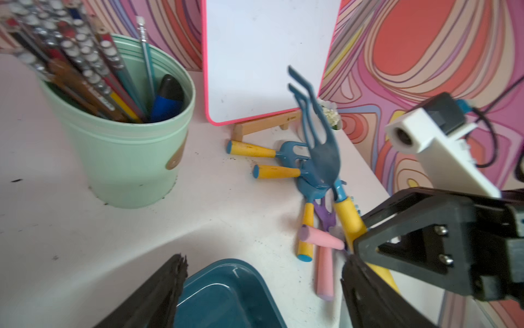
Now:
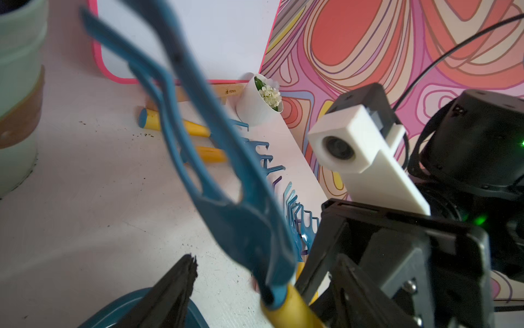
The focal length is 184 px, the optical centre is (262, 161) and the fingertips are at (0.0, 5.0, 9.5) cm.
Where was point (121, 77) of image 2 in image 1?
[217, 122]
